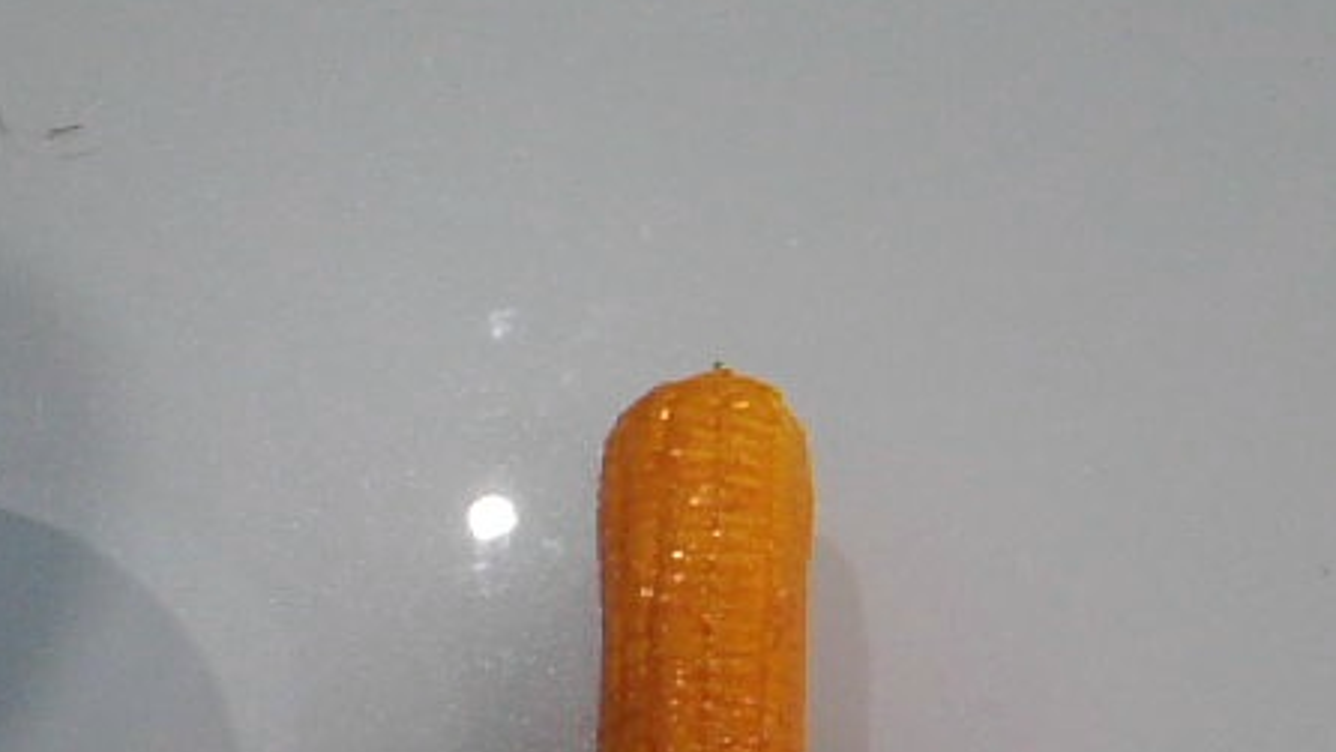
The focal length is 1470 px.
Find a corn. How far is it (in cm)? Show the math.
Pixel: (705, 465)
Endpoints: (601, 713), (805, 715)
Size in the image = √((805 − 601)² + (715 − 713)²) = 204 px
Physical size ≈ 3.8 cm
Distance from the camera = focal length × physical size / size in the image = 1470 × 3.8 / 204 = 27.4 cm
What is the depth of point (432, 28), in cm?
41.6
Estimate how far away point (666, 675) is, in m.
0.27
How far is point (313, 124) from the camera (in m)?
0.40
